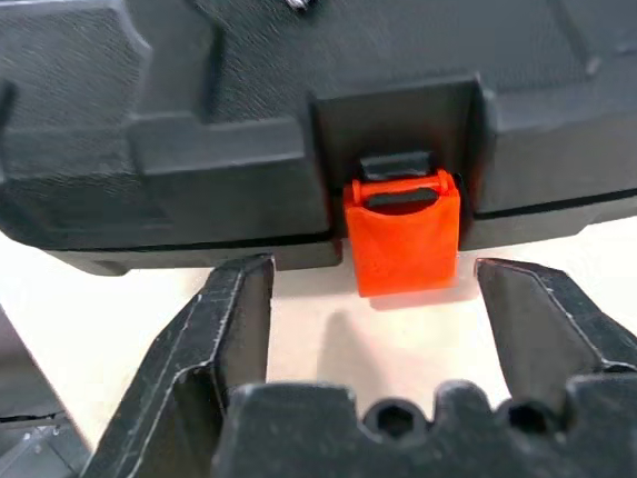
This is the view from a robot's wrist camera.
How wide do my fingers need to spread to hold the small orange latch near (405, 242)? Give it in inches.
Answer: 1.0
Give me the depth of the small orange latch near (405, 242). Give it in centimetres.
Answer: 10.4
